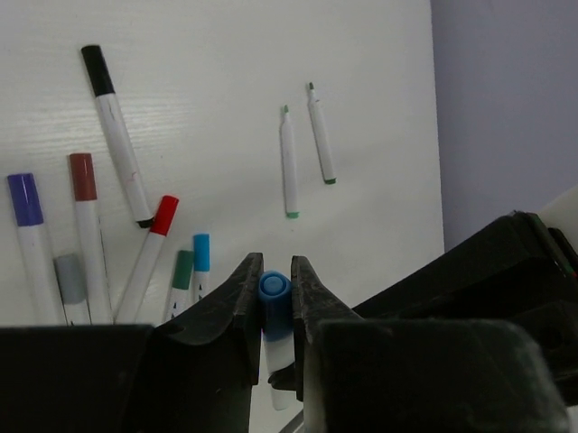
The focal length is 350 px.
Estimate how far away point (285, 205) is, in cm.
35.9
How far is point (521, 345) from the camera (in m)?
0.033
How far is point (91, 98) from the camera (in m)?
0.226
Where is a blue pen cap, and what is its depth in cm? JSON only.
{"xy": [275, 301], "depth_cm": 11.8}
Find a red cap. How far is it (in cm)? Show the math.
Pixel: (167, 207)
Opposite edges: (158, 233), (172, 195)
Size in pixels = √((172 − 158)² + (233 − 195)²) = 40 px
Real size ≈ 3.0 cm
Distance = focal length × real size / size in pixels = 350 × 3.0 / 40 = 26.2 cm
